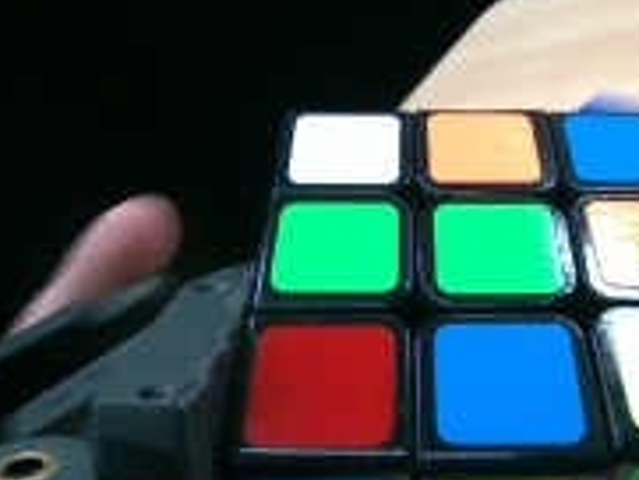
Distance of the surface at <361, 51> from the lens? Somewhere near 113.4 cm.
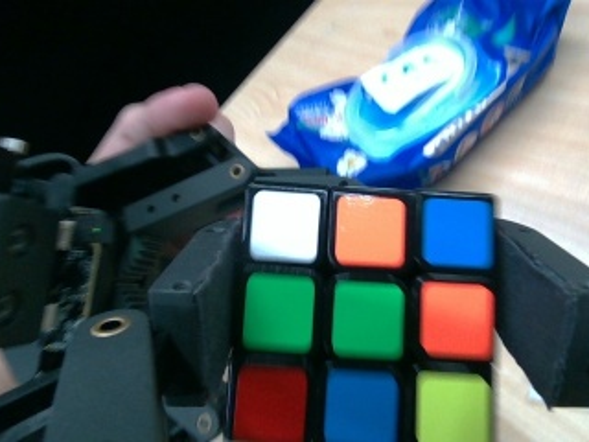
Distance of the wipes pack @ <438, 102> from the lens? Somewhere near 25.4 cm.
